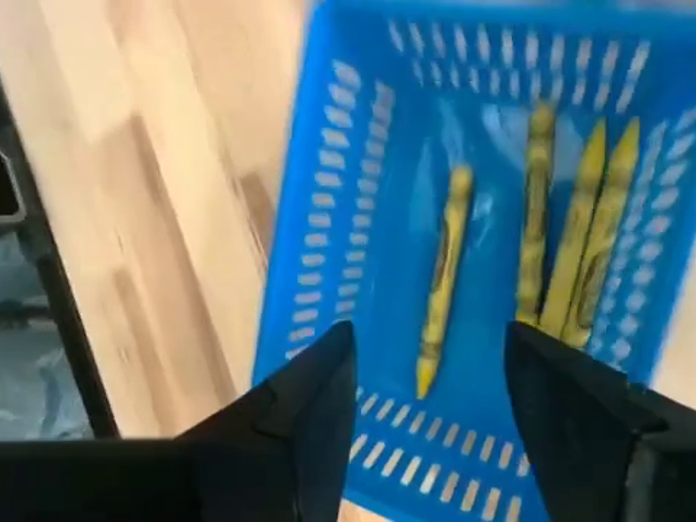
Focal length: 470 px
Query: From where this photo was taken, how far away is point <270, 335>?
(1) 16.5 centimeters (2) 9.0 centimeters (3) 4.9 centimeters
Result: 1
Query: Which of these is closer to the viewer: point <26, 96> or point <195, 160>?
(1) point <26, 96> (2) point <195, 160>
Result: 2
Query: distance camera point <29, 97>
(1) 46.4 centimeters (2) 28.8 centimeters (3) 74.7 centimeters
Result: 2
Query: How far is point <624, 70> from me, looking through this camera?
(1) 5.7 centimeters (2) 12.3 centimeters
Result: 2
